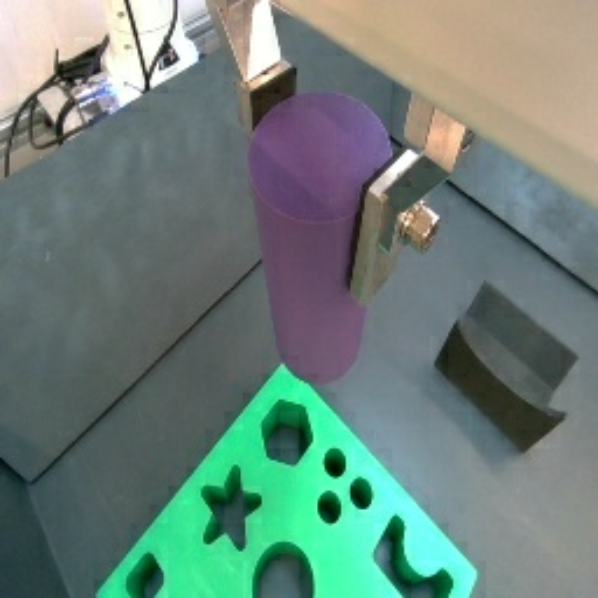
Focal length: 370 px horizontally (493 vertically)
Range to the spot at pixel [94, 199]?
A) 20.3 centimetres B) 39.6 centimetres C) 77.6 centimetres
-> B
Range to the tall matte purple cylinder at [311, 246]?
A) 22.5 centimetres B) 42.0 centimetres C) 78.4 centimetres D) 12.0 centimetres
-> D
Range to the spot at pixel [17, 381]?
A) 71.7 centimetres B) 140.2 centimetres C) 36.7 centimetres D) 18.8 centimetres
-> C
